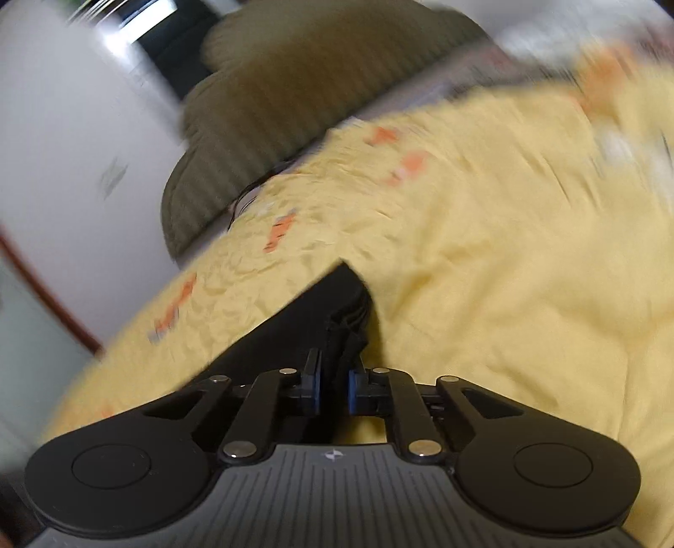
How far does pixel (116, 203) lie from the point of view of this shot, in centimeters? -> About 121.9 cm.
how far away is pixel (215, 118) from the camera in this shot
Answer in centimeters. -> About 115.0 cm.
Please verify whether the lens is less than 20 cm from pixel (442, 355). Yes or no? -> Yes.
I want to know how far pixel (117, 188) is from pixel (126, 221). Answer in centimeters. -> About 17.1 cm.
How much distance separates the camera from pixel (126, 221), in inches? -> About 49.7 in.
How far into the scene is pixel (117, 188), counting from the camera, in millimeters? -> About 1196 mm.
